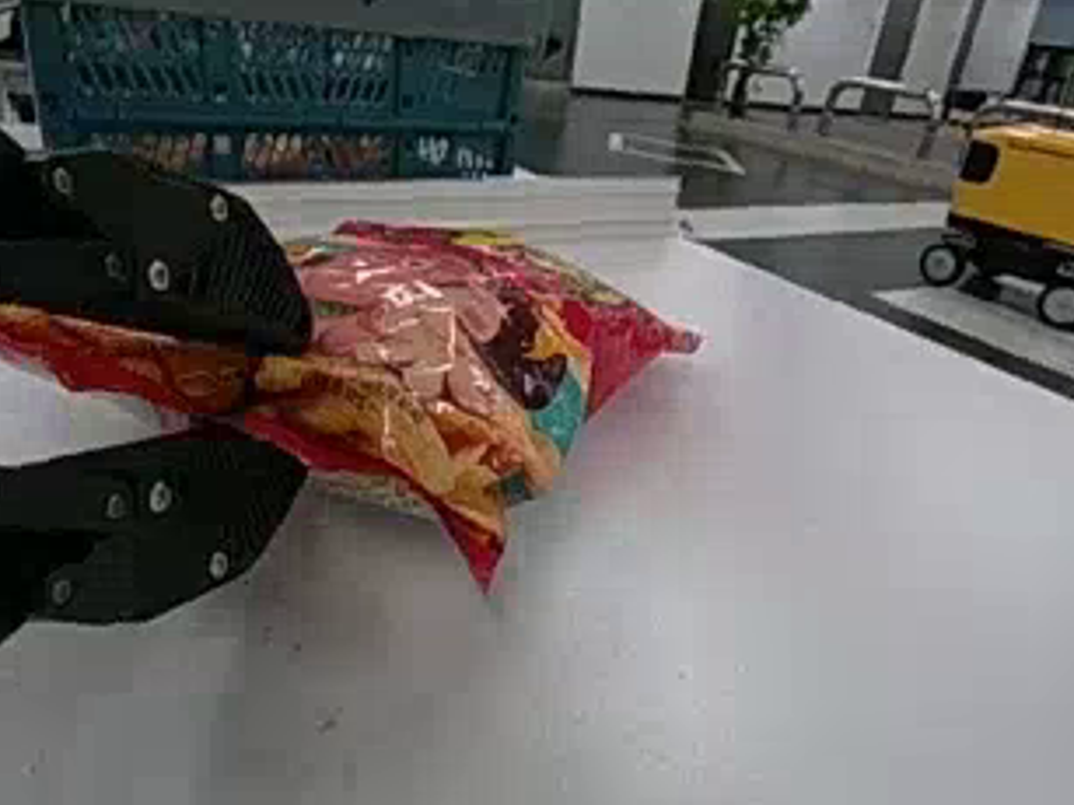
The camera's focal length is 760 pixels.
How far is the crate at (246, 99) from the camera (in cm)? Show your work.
Actual size ~ 28.5 cm
Edges: (37, 80), (514, 124)
Size in the image = sqrt((514 - 37)**2 + (124 - 80)**2) = 479 px
Distance from the camera = focal length * actual size / size in the image = 760 * 28.5 / 479 = 45.2 cm
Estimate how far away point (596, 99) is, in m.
9.748
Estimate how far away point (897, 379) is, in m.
0.379
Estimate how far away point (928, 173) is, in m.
6.201
